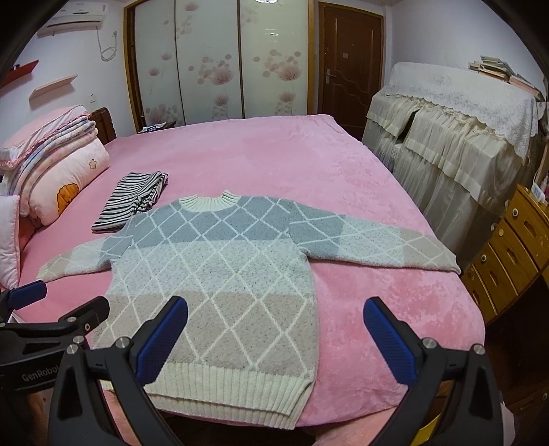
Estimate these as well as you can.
How do the point at (407, 124) and the point at (299, 308) compare, which is closer to the camera?
the point at (299, 308)
Need the closer of the point at (389, 123) and the point at (404, 117) to the camera.
the point at (404, 117)
What's the camera's distance to the point at (434, 108)?
0.832 m
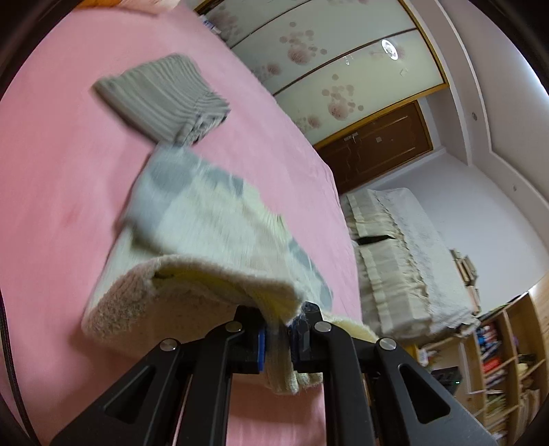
How do the point at (441, 299) and the point at (387, 165) compare, which is closer to the camera?
the point at (441, 299)
Need the closer of the point at (373, 80) and the point at (322, 176) to the camera.
the point at (322, 176)
What's the camera's distance to the point at (182, 266)?
0.086 m
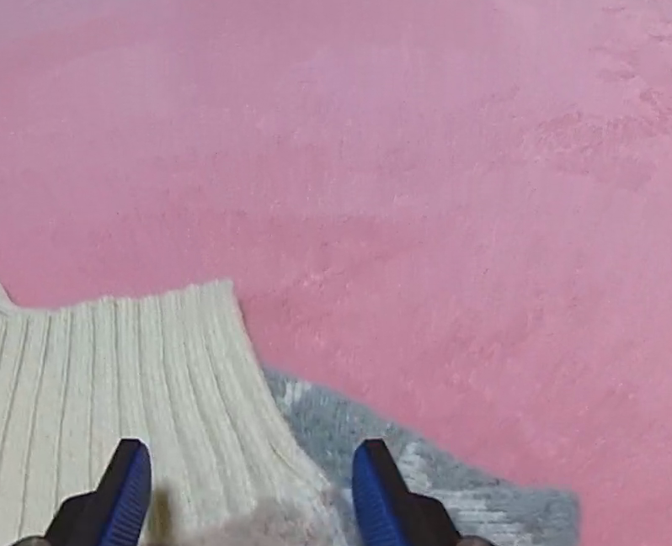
How do the point at (524, 60) and the point at (471, 177) compare, which is closer to the camera?
the point at (471, 177)
Need the closer of the point at (392, 348) and the point at (243, 269) to the camera.
the point at (392, 348)
What's the camera's distance to the point at (527, 143)?
0.249 m
